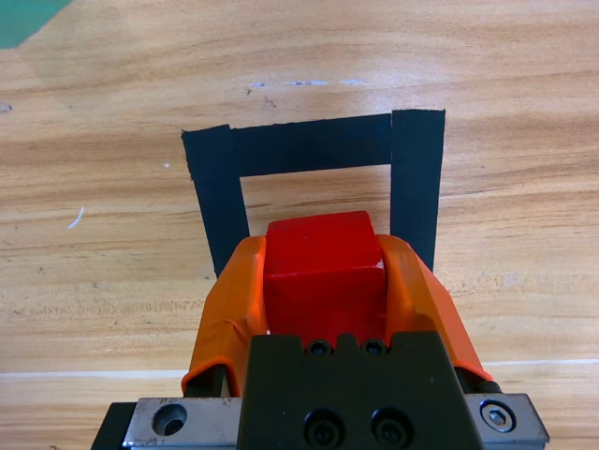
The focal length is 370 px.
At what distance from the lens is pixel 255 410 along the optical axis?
62mm

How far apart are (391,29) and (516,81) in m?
0.049

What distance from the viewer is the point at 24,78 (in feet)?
0.464

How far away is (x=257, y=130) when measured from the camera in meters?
0.146

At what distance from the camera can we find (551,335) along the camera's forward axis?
182 mm

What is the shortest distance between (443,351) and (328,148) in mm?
96

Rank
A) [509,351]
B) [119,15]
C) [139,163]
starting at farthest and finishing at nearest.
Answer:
[509,351]
[139,163]
[119,15]

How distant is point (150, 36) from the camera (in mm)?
132

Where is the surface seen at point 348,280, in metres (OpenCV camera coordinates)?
(0.016, 0.017, 0.117)

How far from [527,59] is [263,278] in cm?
12.0

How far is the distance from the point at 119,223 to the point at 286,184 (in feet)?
0.262

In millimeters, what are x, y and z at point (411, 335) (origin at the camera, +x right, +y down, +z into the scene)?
(23, 22, 74)

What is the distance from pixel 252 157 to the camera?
0.151 metres

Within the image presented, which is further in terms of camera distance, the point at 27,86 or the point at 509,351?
the point at 509,351

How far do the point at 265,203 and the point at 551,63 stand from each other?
118 mm

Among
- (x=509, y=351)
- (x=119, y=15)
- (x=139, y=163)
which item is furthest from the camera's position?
(x=509, y=351)

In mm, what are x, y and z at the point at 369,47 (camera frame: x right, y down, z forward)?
(25, -64, 130)

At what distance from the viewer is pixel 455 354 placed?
0.083 meters

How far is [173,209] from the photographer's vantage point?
6.42 inches

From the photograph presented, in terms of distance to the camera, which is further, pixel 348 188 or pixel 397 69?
pixel 348 188

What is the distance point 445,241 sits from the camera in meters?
0.162

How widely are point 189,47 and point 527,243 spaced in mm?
160
